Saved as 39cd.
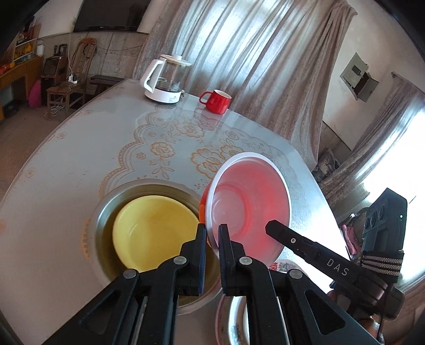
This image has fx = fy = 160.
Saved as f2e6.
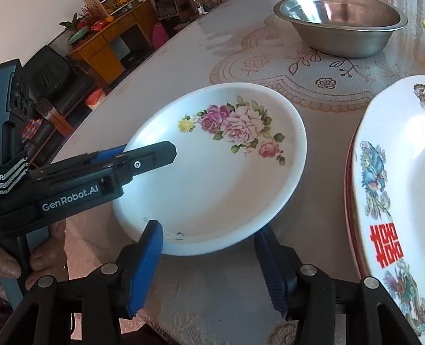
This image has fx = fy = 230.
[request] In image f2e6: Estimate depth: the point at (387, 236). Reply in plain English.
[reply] Depth: 3.0 in.
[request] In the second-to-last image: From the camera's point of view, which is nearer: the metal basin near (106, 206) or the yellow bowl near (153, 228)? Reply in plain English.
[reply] Pretty sure it's the metal basin.
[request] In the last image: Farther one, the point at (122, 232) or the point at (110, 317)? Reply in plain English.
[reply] The point at (122, 232), I'd say.
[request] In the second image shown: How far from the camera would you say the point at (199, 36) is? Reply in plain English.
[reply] Looks like 14.5 in.
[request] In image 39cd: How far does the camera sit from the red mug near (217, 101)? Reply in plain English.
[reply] It's roughly 23.3 in from the lens.
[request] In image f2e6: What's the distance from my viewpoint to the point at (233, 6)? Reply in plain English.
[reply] Maybe 17.1 in.
